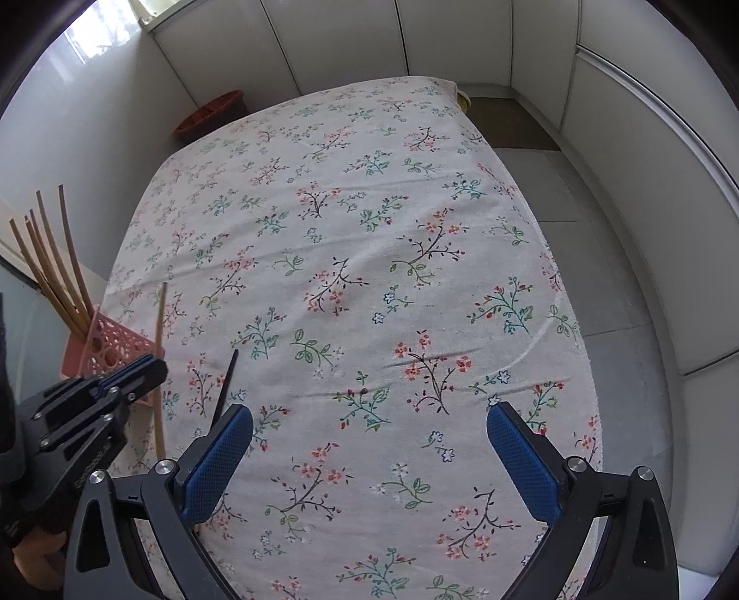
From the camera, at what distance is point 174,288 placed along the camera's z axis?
0.917ft

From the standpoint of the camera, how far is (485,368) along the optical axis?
0.182 m

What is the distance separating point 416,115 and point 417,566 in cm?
47.3

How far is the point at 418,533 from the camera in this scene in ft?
0.488

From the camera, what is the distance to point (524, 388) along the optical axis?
0.170m

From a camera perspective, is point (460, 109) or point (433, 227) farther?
point (460, 109)

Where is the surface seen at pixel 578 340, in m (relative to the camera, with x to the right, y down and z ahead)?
(0.161, 0.012, 0.178)

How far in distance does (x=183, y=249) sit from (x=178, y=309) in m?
0.085

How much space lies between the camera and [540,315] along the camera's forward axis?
185 millimetres

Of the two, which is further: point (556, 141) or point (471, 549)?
point (556, 141)

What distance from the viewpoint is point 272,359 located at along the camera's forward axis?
0.217 m

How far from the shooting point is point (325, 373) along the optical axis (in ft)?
0.672

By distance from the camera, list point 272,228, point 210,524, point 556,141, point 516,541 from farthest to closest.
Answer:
point 556,141
point 272,228
point 210,524
point 516,541

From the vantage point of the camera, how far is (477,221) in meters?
0.227

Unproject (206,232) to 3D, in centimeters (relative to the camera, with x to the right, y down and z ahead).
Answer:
(-20.4, -11.5, 29.9)

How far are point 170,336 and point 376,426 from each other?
0.784 feet

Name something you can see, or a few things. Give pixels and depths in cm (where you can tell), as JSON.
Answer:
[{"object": "floral tablecloth", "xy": [370, 231], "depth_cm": 24.7}, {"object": "reddish-brown basket", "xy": [210, 113]}]

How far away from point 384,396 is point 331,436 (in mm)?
47
